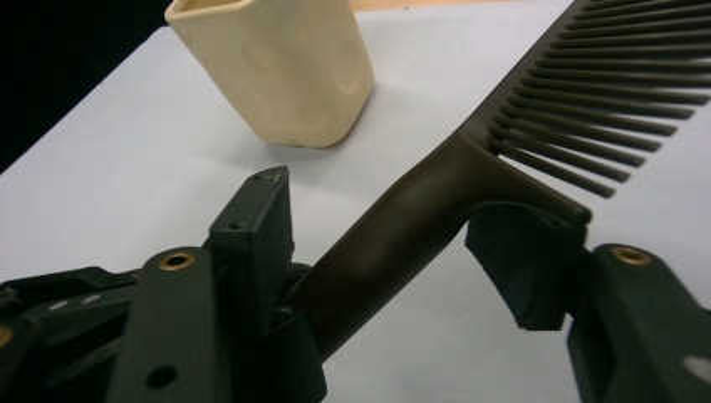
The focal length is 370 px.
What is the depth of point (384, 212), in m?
0.073
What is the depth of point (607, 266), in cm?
6.9
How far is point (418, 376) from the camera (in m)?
0.157
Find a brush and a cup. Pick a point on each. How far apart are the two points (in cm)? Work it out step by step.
Brush: at (579, 111), depth ≈ 7.2 cm
Cup: at (280, 52), depth ≈ 19.4 cm
Offset in the image plane ≈ 10.4 cm
Depth offset = 19.4 - 7.2 = 12.2 cm
Distance = √(offset in the image plane² + depth offset²) = √(10.4² + 12.2²) = 16.0 cm
